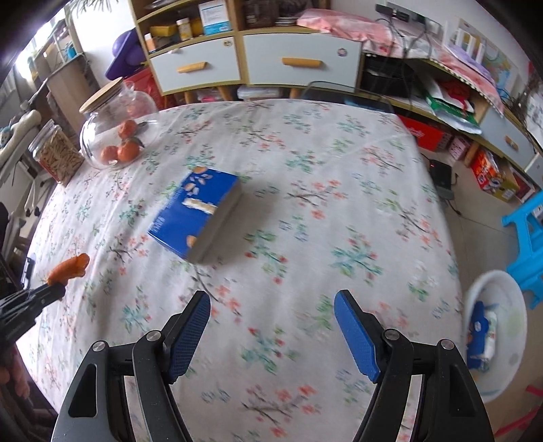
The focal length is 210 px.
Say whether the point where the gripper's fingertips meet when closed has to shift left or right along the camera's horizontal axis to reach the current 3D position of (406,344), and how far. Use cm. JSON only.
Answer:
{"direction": "right", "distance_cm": 5.2}

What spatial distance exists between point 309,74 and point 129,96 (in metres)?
0.560

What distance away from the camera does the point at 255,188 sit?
0.218m

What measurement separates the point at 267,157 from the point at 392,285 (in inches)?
7.64

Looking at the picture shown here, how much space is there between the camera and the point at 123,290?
0.175 m

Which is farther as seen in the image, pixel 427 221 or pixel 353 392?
pixel 427 221

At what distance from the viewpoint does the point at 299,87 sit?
58.0 centimetres

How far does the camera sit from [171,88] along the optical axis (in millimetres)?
623

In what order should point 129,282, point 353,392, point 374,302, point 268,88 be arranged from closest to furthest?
point 353,392
point 374,302
point 129,282
point 268,88

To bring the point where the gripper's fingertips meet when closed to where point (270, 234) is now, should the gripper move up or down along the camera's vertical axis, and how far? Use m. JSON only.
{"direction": "up", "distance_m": 0.041}

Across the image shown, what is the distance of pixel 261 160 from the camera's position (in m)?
0.236

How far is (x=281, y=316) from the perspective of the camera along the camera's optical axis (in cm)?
16.0

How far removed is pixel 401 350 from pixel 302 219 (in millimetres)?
151

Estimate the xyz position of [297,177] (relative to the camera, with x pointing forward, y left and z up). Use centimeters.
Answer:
(22.0, -2.7, 6.6)

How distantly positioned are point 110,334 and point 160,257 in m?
0.106

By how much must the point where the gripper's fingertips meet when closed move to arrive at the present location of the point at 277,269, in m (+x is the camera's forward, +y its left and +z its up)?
(0.049, -0.003, 0.010)

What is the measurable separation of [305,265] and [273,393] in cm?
11.3

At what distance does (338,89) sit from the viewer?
21.19 inches

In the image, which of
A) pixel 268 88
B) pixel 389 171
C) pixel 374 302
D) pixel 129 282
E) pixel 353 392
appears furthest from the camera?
pixel 268 88

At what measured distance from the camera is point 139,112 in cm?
22.1

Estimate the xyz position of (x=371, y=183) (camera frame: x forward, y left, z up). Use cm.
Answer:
(21.2, -11.1, 6.3)

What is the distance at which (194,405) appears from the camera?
127 mm

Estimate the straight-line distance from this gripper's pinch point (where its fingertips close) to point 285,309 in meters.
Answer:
0.040

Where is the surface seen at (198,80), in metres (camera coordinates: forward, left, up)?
(0.594, 0.287, 0.606)

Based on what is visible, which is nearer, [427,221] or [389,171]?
[427,221]

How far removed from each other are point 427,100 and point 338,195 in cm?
76.8
